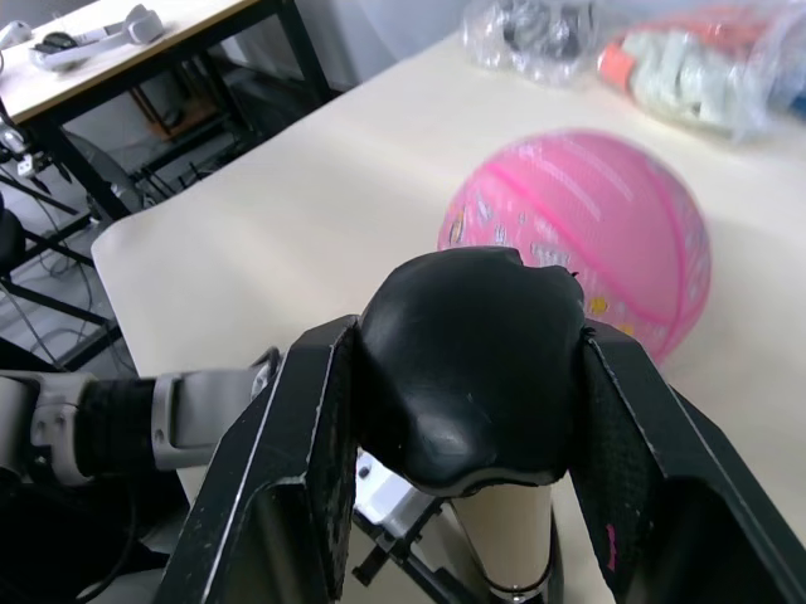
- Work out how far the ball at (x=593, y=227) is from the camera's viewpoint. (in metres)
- 0.274m
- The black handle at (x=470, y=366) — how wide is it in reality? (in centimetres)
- 3.7cm
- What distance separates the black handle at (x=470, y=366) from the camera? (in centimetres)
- 7.5cm
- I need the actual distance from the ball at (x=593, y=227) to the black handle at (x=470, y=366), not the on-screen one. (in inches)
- 8.9in
